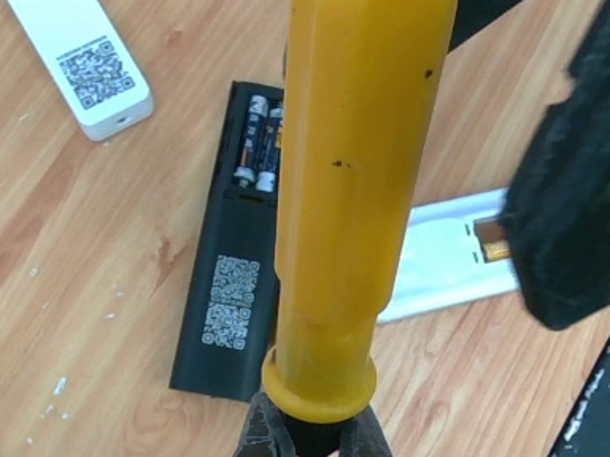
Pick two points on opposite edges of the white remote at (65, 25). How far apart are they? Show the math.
Real span ≈ 3.5 cm
Opposite edges: (34, 44), (101, 5)
Span in the image = √((101 − 34)² + (44 − 5)²) = 78 px
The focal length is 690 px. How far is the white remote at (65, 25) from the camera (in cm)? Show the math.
Depth = focal length × real span / span in the image = 690 × 3.5 / 78 = 31.0 cm
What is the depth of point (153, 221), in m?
0.32
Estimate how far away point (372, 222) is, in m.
0.08
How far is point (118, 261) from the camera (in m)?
0.32
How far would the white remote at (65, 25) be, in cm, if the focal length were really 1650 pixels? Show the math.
Depth = focal length × real span / span in the image = 1650 × 3.5 / 78 = 74.0 cm
